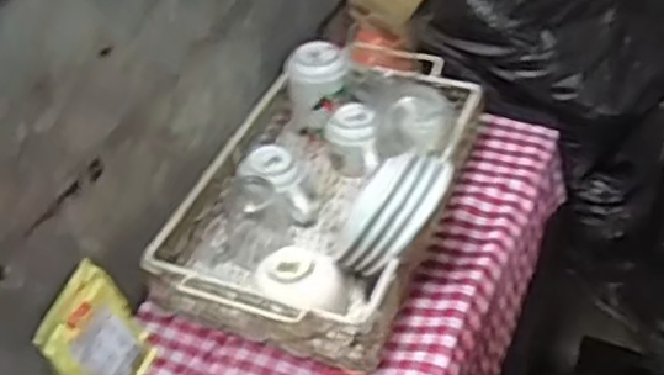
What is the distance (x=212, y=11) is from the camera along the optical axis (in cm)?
85.5

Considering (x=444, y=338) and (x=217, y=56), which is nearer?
(x=444, y=338)

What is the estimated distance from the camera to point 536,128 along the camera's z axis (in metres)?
1.027

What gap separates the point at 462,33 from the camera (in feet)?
3.381

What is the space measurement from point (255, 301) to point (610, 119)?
21.56 inches

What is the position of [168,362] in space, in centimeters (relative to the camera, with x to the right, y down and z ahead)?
(-16.6, 17.6, 80.1)

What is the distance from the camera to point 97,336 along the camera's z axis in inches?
29.44

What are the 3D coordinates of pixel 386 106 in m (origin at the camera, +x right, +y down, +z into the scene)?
(0.068, -0.101, 0.999)

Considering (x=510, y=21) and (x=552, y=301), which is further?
(x=552, y=301)

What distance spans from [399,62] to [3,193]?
535 mm

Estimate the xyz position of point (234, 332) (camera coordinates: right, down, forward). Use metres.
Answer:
(-0.100, 0.149, 0.819)

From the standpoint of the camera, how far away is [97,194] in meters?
0.754

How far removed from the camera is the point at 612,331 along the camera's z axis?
51.29 inches

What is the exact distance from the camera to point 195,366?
2.622 feet

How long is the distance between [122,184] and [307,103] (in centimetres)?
28.3

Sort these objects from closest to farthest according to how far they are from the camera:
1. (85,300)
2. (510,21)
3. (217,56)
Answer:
1. (85,300)
2. (217,56)
3. (510,21)

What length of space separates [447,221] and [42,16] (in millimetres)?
493

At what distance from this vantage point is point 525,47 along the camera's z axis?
40.32 inches

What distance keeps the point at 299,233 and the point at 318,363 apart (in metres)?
0.175

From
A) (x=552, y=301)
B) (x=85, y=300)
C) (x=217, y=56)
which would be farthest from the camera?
(x=552, y=301)

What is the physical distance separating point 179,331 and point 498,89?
0.512 metres

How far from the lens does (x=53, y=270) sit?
72.8 cm

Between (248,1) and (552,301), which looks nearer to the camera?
(248,1)
